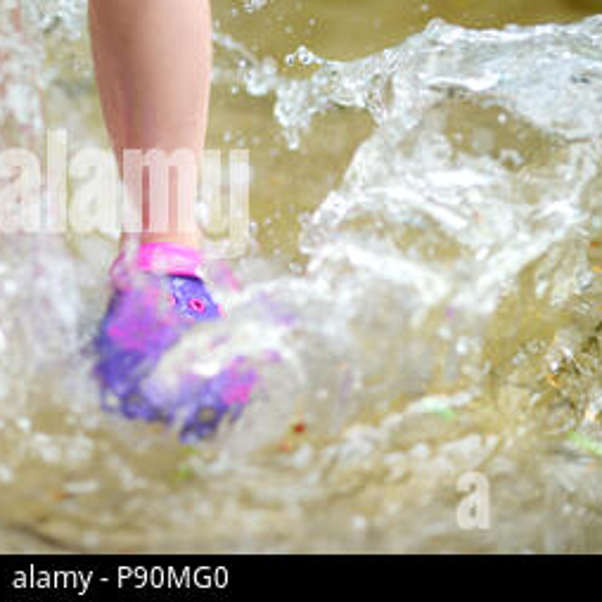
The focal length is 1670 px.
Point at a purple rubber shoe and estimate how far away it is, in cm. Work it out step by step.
Pixel: (152, 335)
Opposite edges: (138, 250), (190, 439)
Apparent size = sqrt((190 - 138)^2 + (439 - 250)^2) = 196 px
True size ≈ 12.7 cm
Depth = focal length * true size / apparent size = 1670 * 12.7 / 196 = 108.2 cm
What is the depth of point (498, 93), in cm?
122.6
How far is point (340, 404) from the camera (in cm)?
106.2
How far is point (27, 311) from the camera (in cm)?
108.6
